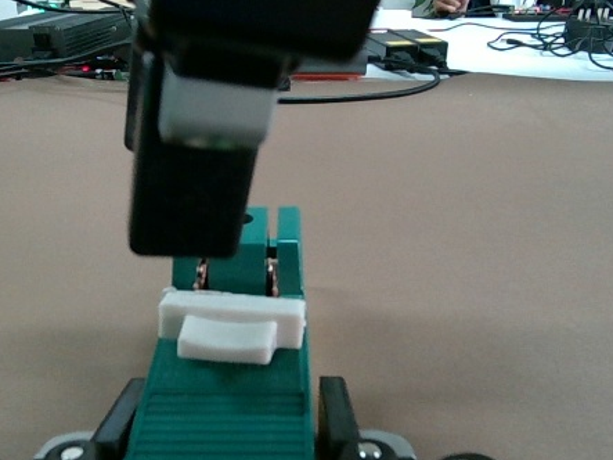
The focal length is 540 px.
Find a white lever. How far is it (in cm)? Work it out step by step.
Position in the image: (233, 330)
Opposite edges: (159, 321), (303, 333)
Span in pixels = sqrt((303 - 159)^2 + (333 - 321)^2) = 144 px
Actual span: about 3.7 cm
Depth = focal length * actual span / span in pixels = 540 * 3.7 / 144 = 13.9 cm
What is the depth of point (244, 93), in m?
0.10
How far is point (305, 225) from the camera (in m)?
0.28
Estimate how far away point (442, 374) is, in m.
0.18
